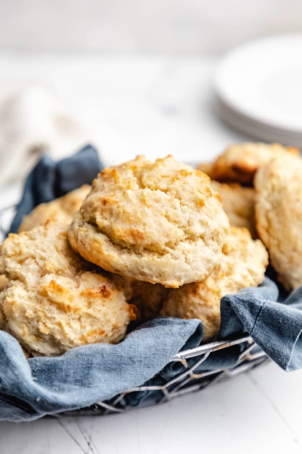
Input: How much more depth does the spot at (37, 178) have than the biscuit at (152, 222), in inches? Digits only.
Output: 5.7
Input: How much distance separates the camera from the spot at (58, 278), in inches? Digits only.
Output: 13.6
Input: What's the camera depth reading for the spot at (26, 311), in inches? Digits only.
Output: 13.2
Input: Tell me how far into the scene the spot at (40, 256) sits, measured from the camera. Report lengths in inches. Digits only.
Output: 13.9
